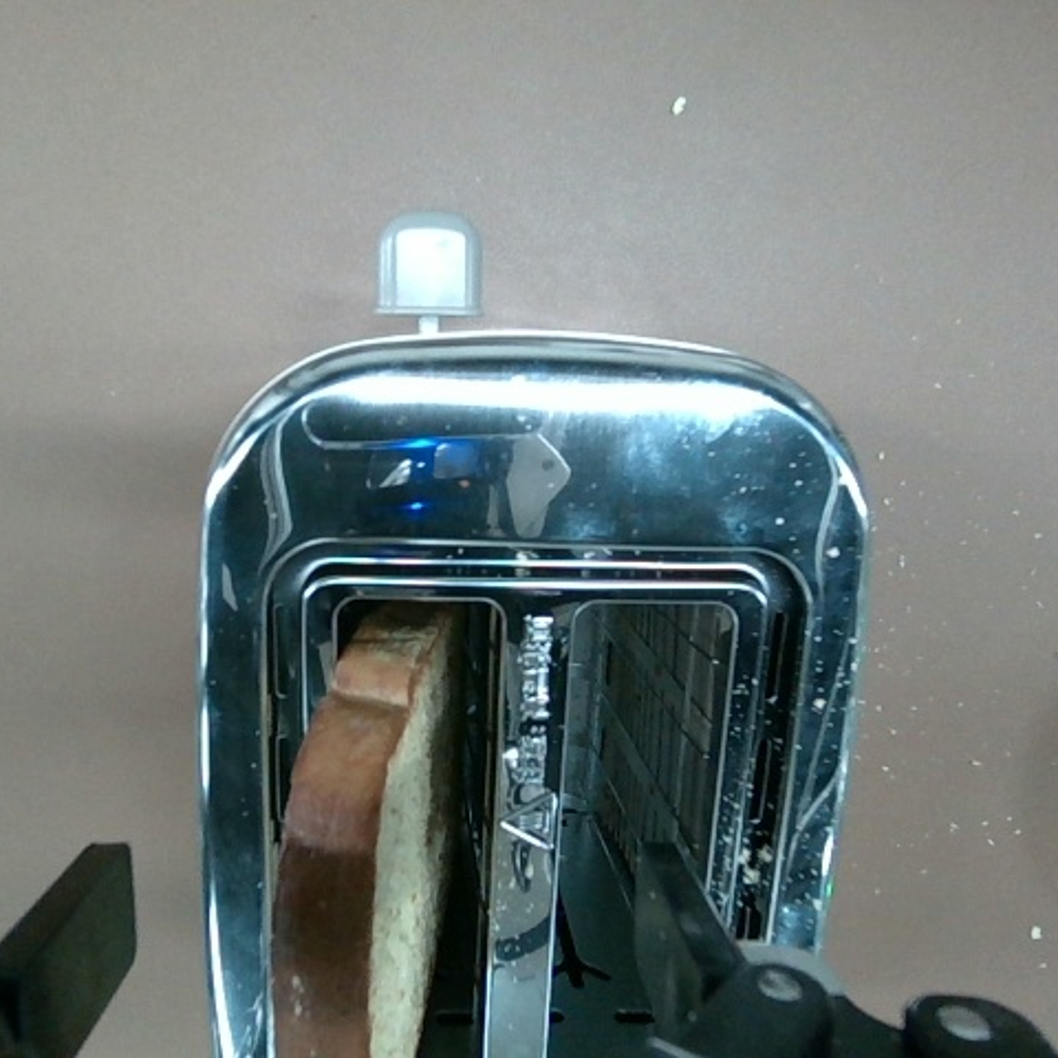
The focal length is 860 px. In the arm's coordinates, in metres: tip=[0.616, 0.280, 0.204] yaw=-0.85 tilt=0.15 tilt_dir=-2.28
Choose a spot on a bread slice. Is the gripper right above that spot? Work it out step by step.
Bread slice: at (369, 821)
Where the gripper would land: (387, 861)
Offset right in the picture ≈ -0.003 m
Offset up in the picture ≈ 0.015 m
Picture right, in the arm's axes = (cos(yaw), sin(yaw)) = (cos(-0.85), sin(-0.85)) = (0.660, -0.751)
Picture up, in the arm's axes = (-sin(yaw), cos(yaw)) = (0.751, 0.660)
Move = offset right × picture right + offset up × picture up = -0.003 × (0.660, -0.751) + 0.015 × (0.751, 0.660) = (0.009, 0.012) m
Goal = tip + move = (0.616, 0.280) + (0.009, 0.012) = (0.625, 0.292) m
Length of the move = √(0.009² + 0.012²) = 0.015 m
Lined up (within 0.02 m)? 0.015 < 0.02, so yes
